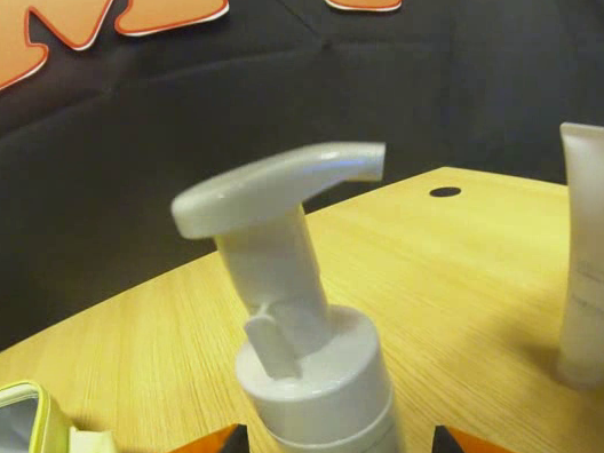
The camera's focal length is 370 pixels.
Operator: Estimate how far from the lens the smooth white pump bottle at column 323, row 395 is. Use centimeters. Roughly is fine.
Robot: About 8cm from the camera.
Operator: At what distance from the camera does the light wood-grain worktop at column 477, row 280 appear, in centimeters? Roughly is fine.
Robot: The light wood-grain worktop at column 477, row 280 sits about 32cm away.
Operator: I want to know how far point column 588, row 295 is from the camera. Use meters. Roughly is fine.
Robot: The camera is 0.15m from point column 588, row 295.
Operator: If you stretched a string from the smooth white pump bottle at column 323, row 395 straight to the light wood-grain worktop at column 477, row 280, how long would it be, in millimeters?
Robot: roughly 287mm
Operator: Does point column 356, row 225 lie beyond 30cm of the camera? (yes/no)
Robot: yes
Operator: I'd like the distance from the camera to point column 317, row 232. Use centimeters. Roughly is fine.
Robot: It's about 56cm away.
